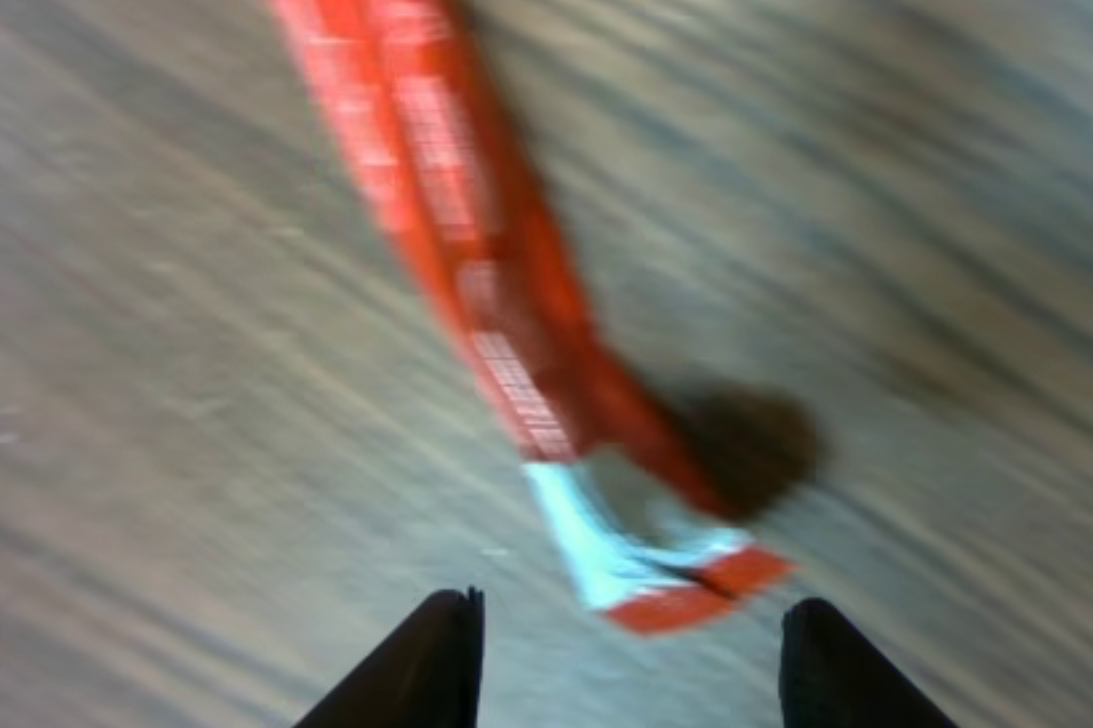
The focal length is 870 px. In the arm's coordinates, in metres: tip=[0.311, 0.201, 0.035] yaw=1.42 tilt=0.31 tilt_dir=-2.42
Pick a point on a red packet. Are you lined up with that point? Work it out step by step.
Red packet: pixel (665, 566)
Spot straight below the gripper: (677, 546)
Error right in the image: about -0.003 m
Error up in the image: about -0.003 m
Image right, in the arm's axes = (cos(yaw), sin(yaw)) = (cos(1.42), sin(1.42)) = (0.150, 0.989)
Image up, in the arm's axes = (-sin(yaw), cos(yaw)) = (-0.989, 0.150)
Move = error right * image right + error up * image up = -0.003 * (0.150, 0.989) + (-0.003) * (-0.989, 0.150) = (0.003, -0.003) m
New position = tip + move = (0.311, 0.201) + (0.003, -0.003) = (0.314, 0.198) m
Distance to move = sqrt(0.003^2 + (-0.003)^2) = 0.004 m
Lined up (within 0.02 m)? 0.004 < 0.02, so yes
